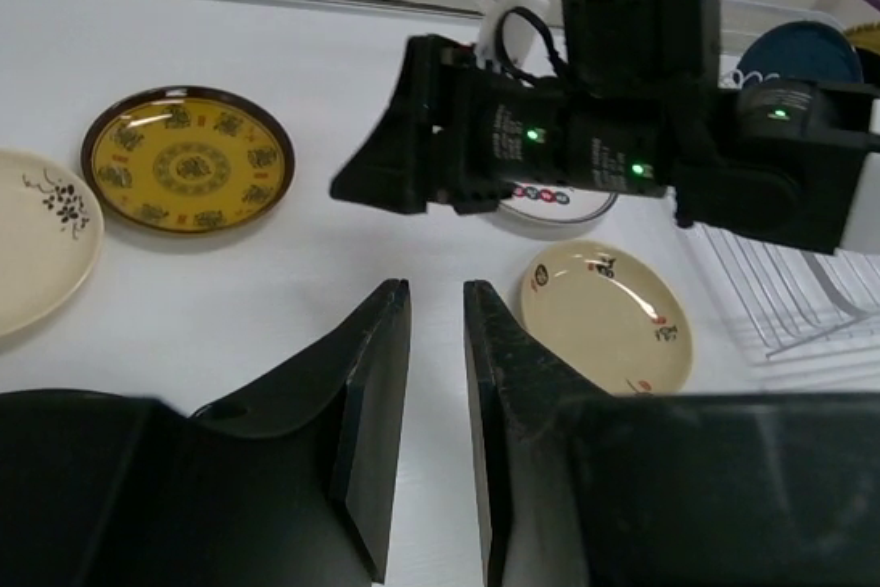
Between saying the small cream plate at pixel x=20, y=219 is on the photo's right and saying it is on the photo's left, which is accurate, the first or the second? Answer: The second
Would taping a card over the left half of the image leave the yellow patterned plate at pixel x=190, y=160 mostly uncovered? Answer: No
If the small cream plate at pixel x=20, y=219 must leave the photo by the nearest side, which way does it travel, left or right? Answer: Left
